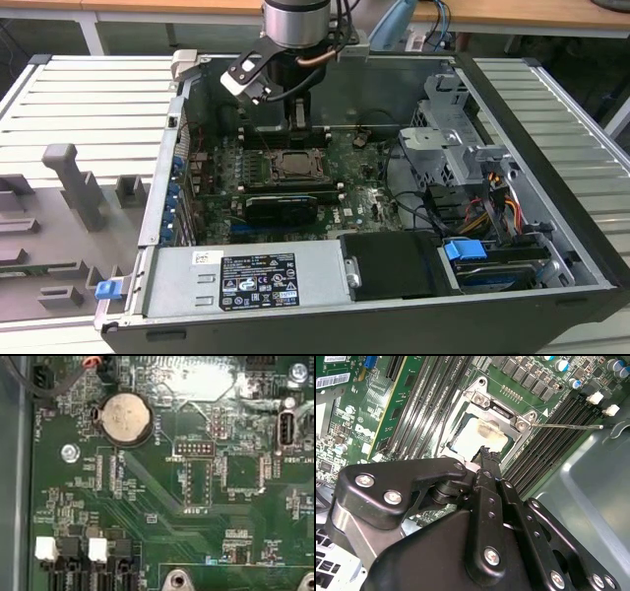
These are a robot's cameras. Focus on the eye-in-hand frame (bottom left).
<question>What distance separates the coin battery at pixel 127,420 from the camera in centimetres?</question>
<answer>20.2</answer>
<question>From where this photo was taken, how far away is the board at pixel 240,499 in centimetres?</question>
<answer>20.7</answer>
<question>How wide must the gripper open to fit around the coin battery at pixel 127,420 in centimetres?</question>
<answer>2.1</answer>
